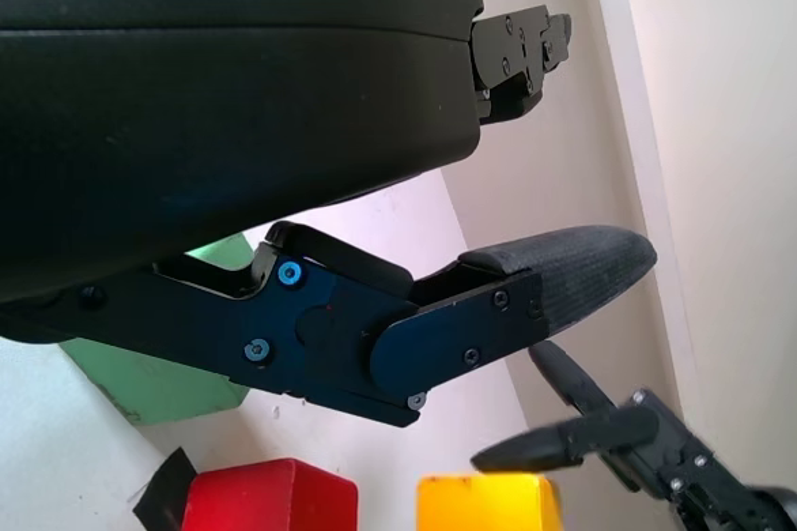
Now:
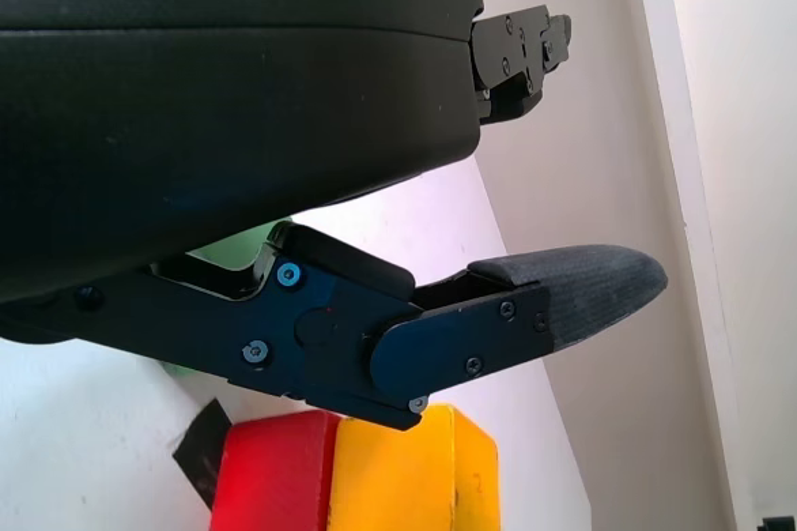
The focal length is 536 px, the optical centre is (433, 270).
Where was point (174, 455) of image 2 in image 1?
[135, 510]
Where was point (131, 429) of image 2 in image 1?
[89, 485]
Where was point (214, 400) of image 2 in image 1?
[178, 450]
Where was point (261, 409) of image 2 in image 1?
[228, 458]
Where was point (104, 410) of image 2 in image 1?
[60, 467]
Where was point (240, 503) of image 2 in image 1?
out of view
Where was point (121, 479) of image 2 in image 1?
out of view
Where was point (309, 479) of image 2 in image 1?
out of view
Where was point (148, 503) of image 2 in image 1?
out of view
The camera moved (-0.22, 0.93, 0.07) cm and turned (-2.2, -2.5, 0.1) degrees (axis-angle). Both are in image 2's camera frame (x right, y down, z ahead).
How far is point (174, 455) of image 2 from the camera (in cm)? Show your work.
Match in image 1: (135, 510)
Lens distortion: small
Without the rotation = (135, 510) rotated by (2.2, 2.5, -0.1) degrees = (170, 481)
Disparity in y = 481 - 455 = 26 px
Pixels from centre = 481 - 270 = 211 px
Depth = (focal length · move down - pixels from centre · move ahead) / disparity = (536 · 0.93 - 211 · 0.07) / 26 = (498.48 - 14.77) / 26 = 483.71 / 26 = 18.6 cm
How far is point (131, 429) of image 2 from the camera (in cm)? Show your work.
Match in image 1: (89, 485)
Lens distortion: small
Without the rotation = (89, 485) rotated by (2.2, 2.5, -0.1) degrees = (126, 457)
Disparity in y = 457 - 429 = 28 px
Pixels from centre = 457 - 270 = 187 px
Depth = (focal length · move down - pixels from centre · move ahead) / disparity = (536 · 0.93 - 187 · 0.07) / 28 = (498.48 - 13.09) / 28 = 485.39 / 28 = 17.3 cm
